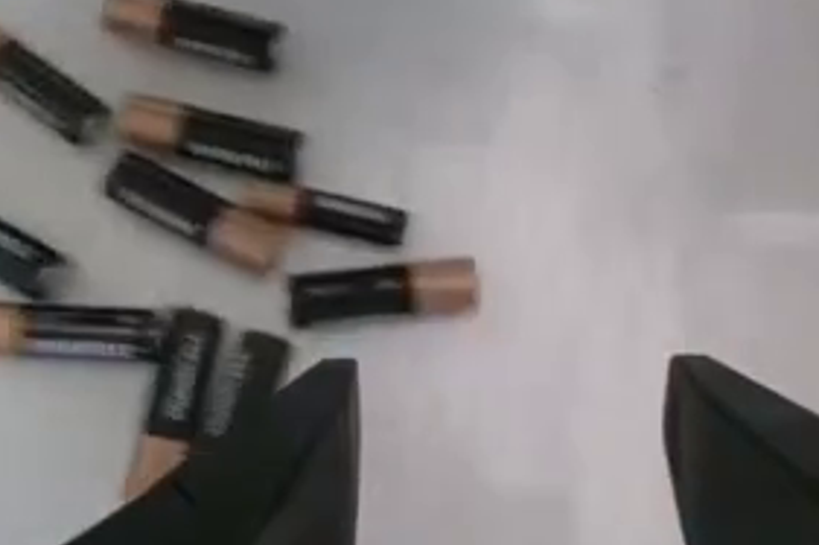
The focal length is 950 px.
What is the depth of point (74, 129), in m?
0.247
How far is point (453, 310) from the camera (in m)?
0.243
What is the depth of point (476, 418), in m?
0.245
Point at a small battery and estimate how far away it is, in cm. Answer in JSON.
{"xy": [225, 36], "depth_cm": 25.4}
